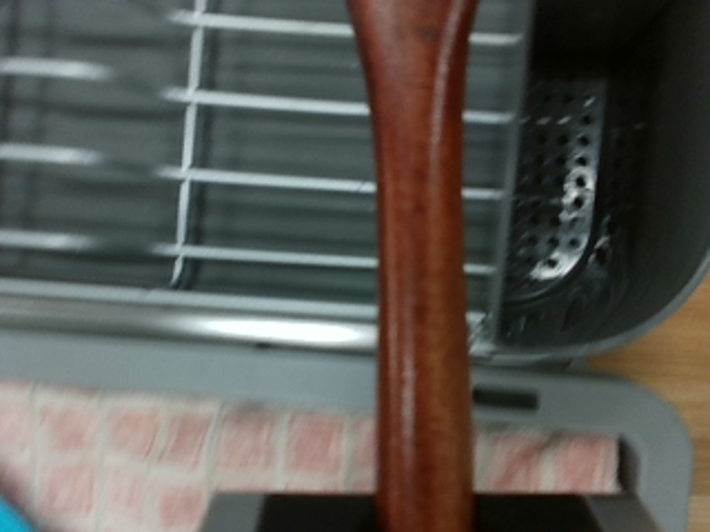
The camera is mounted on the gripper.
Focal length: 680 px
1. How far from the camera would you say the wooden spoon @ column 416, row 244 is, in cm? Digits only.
8.2
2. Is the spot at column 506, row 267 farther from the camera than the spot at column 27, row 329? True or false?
True
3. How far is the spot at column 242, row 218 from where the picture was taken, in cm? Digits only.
29.4
